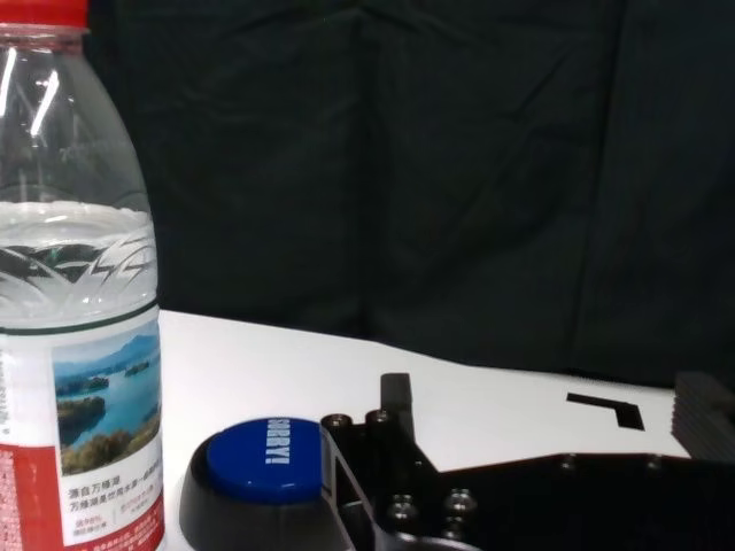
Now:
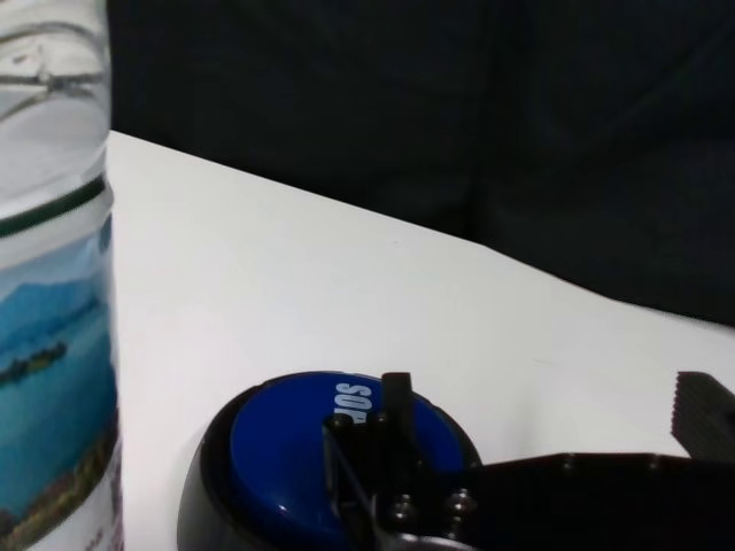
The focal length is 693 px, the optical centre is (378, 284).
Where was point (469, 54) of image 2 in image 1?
[343, 211]
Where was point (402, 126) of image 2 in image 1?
[305, 265]
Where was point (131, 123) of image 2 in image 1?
hidden
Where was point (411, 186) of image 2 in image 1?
[318, 308]
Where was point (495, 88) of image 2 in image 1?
[365, 232]
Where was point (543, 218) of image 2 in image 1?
[413, 316]
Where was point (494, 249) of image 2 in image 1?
[382, 343]
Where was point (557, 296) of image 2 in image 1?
[426, 367]
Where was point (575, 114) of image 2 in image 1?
[419, 242]
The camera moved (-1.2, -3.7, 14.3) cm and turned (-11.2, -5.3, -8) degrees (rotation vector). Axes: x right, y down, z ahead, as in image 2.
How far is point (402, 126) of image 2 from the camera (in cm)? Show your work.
In image 1: (305, 265)
Lens distortion: small
Corrected for the turn = (305, 265) rotated by (11.2, 5.3, 8) degrees = (381, 122)
Shift in x = 381 − 402 = -21 px
Pixels from centre = 381 − 378 = 3 px
Depth = (focal length × move right − pixels from centre × move ahead) / shift = (693 × (-1.2) − 3 × 14.3) / (-21) = (-831.6 − 42.9) / (-21) = -874.5 / (-21) = 41.6 cm
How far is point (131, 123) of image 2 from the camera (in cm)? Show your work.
In image 1: hidden, so can't triangulate
Estimated depth ≈ 49.2 cm
